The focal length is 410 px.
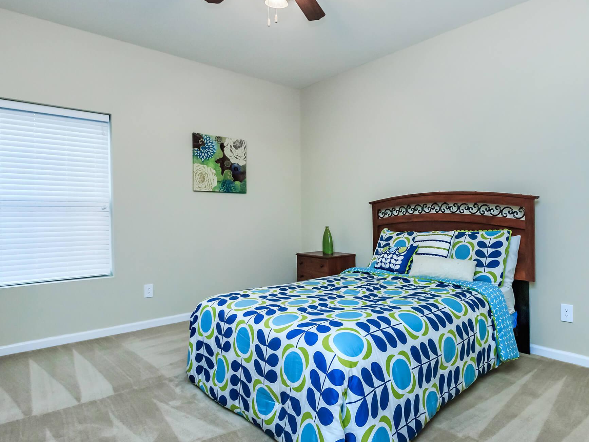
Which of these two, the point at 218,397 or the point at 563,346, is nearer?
the point at 218,397

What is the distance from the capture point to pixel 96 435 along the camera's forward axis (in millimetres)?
1959

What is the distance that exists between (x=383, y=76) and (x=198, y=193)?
2133 mm

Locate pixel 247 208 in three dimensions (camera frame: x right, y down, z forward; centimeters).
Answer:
(-49, -13, 448)

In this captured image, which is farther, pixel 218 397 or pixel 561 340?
pixel 561 340

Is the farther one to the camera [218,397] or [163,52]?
[163,52]

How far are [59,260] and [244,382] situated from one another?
7.45 ft

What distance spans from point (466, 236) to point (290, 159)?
2.48 metres

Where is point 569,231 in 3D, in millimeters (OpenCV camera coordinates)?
(1871, 69, 2600)

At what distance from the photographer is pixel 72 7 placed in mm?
3151

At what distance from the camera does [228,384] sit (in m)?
2.11

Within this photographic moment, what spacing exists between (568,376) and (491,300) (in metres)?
0.68

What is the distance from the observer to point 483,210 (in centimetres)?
303

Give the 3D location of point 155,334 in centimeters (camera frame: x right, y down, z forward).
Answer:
(-119, 99, 361)

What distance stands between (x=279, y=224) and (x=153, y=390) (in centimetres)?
258

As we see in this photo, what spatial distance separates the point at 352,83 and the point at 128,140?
7.32ft

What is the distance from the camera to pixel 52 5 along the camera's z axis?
3.13 meters

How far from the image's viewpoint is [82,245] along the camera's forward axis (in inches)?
141

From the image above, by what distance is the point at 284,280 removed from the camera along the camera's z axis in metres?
4.80

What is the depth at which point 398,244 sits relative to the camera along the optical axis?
3.26 m

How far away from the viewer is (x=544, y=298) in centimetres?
273

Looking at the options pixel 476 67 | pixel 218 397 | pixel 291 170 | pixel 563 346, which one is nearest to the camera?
pixel 218 397

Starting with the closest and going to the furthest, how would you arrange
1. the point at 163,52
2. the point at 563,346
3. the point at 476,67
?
the point at 563,346, the point at 476,67, the point at 163,52
